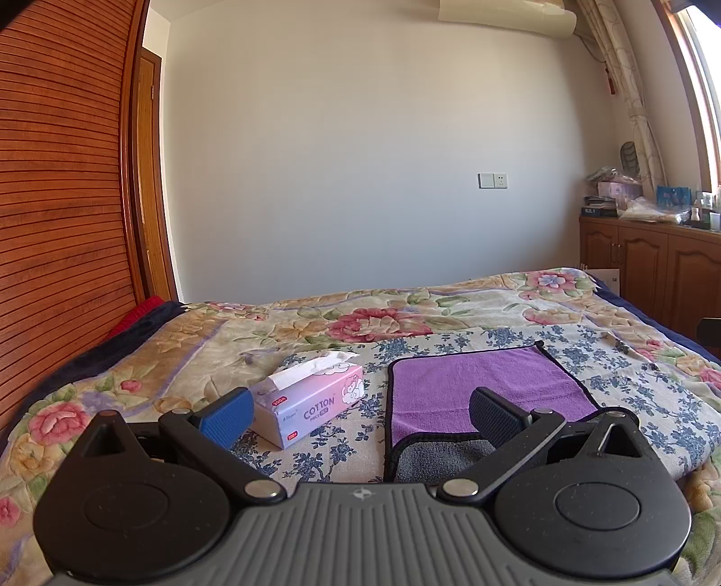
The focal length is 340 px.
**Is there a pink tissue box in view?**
yes

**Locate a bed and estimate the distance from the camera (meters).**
(406, 316), 0.903 m

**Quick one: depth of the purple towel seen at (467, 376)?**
around 0.499 m

